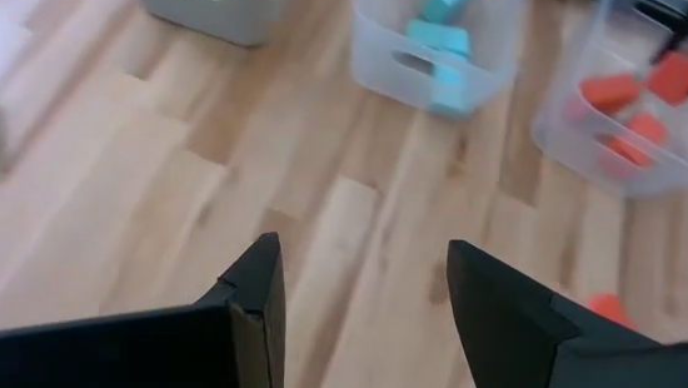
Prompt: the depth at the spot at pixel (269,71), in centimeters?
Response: About 36.1 cm.

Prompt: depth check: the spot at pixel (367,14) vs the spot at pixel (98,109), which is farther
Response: The spot at pixel (367,14).

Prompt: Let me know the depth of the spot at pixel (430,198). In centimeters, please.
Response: About 33.9 cm.

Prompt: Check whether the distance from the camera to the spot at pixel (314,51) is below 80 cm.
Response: Yes.

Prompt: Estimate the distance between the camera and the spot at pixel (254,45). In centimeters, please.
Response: About 36.7 cm.

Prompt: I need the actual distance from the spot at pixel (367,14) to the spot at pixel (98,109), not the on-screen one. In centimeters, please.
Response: About 25.2 cm.

